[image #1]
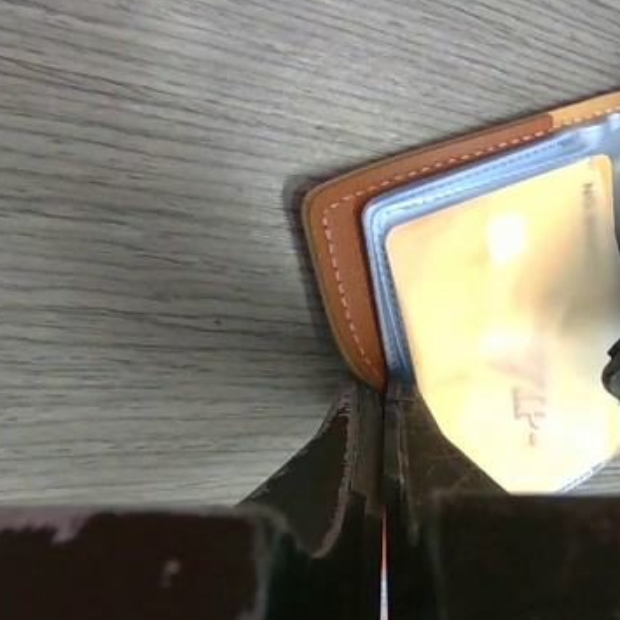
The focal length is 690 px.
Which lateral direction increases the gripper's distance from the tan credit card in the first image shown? Left.
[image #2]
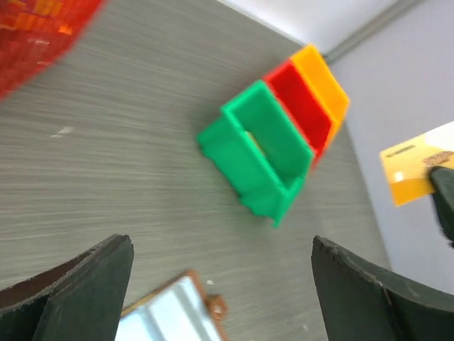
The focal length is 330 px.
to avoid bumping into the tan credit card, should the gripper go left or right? Left.
